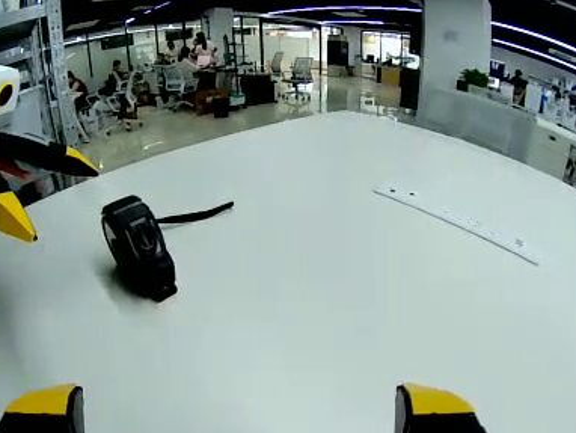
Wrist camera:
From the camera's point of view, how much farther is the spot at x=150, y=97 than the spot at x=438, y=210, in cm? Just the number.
455.8
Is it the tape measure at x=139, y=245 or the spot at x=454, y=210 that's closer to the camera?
tape measure at x=139, y=245
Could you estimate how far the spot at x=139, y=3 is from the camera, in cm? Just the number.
465.0
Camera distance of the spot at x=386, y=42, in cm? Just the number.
542.0
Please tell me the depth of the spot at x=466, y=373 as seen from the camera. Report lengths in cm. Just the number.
21.8
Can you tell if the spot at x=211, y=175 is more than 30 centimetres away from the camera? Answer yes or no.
Yes.
